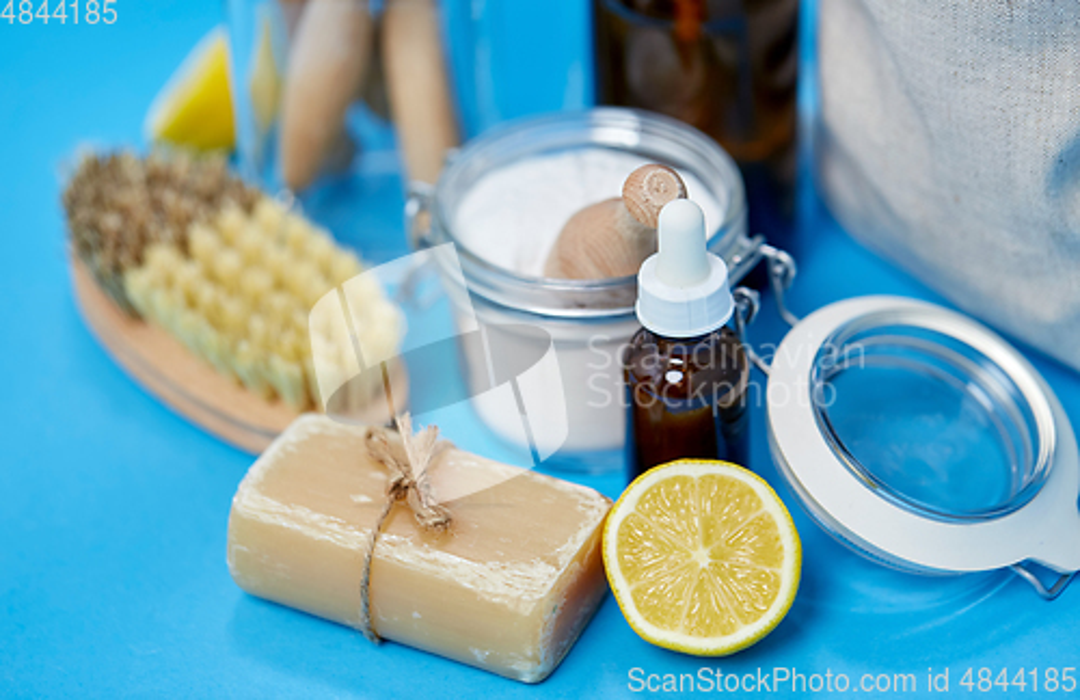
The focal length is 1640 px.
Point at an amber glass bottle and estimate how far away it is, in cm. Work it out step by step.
Pixel: (685, 353)
Endpoints: (683, 199), (685, 456)
Apparent size = sqrt((685 - 683)**2 + (456 - 199)**2) = 257 px
True size ~ 7.1 cm
Depth = focal length * true size / apparent size = 1640 * 7.1 / 257 = 45.3 cm
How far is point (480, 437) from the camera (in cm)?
48.5
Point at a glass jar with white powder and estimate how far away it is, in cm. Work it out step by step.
Pixel: (564, 312)
Endpoints: (521, 441), (599, 109)
Apparent size = sqrt((599 - 521)**2 + (441 - 109)**2) = 341 px
True size ~ 10.5 cm
Depth = focal length * true size / apparent size = 1640 * 10.5 / 341 = 50.5 cm
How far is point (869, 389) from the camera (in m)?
0.502
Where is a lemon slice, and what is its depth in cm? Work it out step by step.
Pixel: (703, 558)
Endpoints: (631, 485), (772, 629)
Apparent size = sqrt((772 - 631)**2 + (629 - 485)**2) = 202 px
True size ~ 5.4 cm
Depth = focal length * true size / apparent size = 1640 * 5.4 / 202 = 43.8 cm
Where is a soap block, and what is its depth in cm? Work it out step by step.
Pixel: (417, 571)
Endpoints: (236, 502), (603, 593)
Apparent size = sqrt((603 - 236)**2 + (593 - 502)**2) = 378 px
True size ~ 10.4 cm
Depth = focal length * true size / apparent size = 1640 * 10.4 / 378 = 45.1 cm
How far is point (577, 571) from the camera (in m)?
0.441
